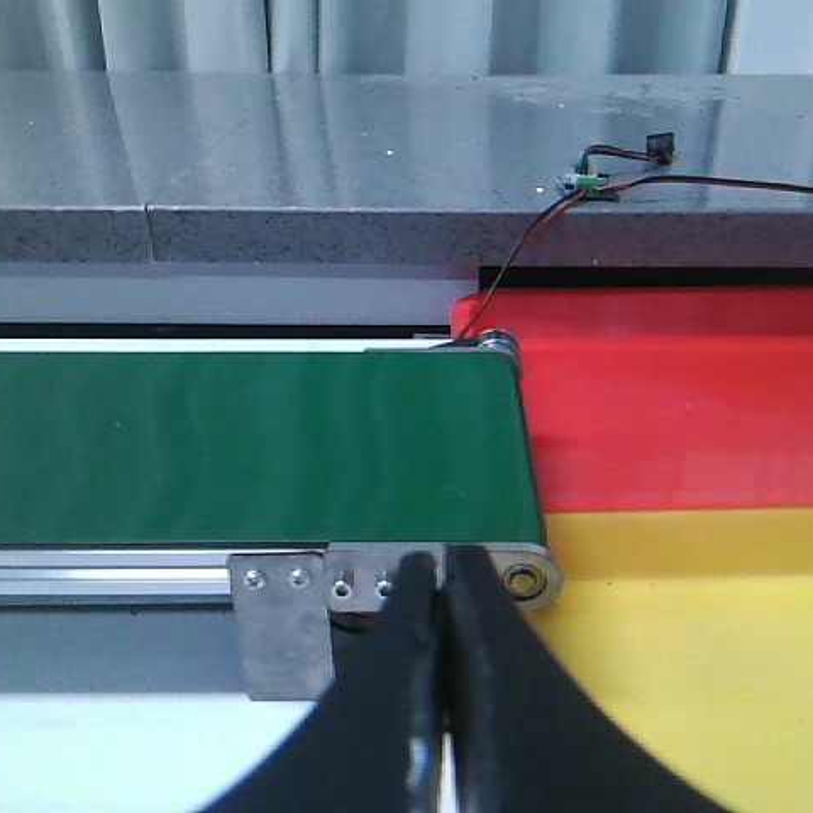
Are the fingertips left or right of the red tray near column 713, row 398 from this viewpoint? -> left
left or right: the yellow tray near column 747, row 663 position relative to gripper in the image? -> right
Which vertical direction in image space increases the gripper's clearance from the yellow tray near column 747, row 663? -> up
